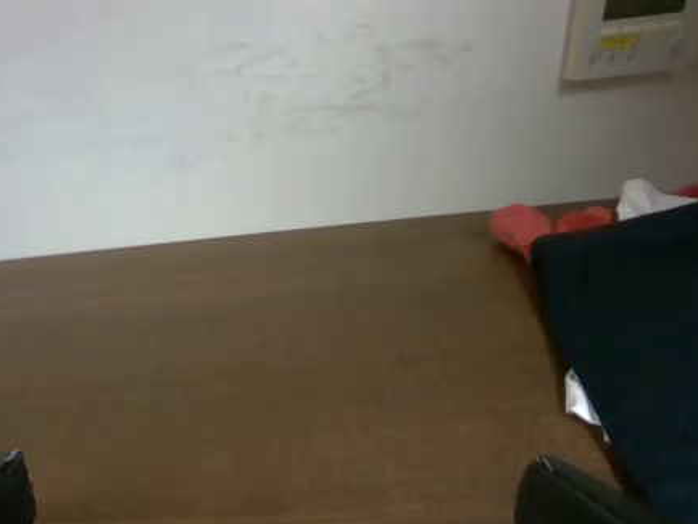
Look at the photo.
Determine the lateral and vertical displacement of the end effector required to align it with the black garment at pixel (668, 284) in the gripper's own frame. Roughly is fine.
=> right: 12 in; down: 3 in
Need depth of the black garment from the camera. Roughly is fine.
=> 15 in
